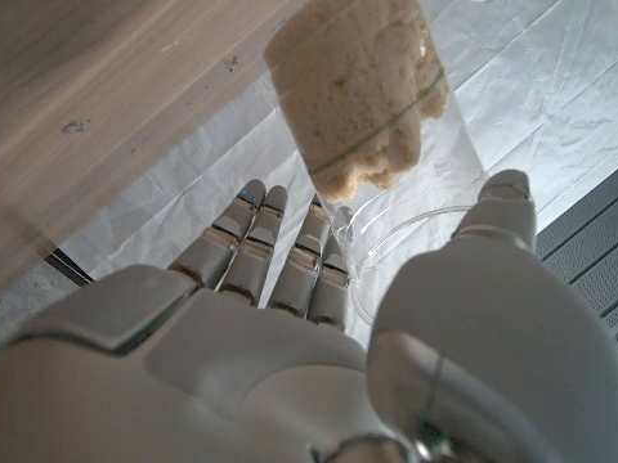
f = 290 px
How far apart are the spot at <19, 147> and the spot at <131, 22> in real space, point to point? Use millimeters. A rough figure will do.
It comes to 115mm.
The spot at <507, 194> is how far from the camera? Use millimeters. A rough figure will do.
Close to 105mm.
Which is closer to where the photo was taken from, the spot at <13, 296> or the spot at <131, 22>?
Pretty sure it's the spot at <131, 22>.
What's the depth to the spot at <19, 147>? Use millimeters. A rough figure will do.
Roughly 194mm.
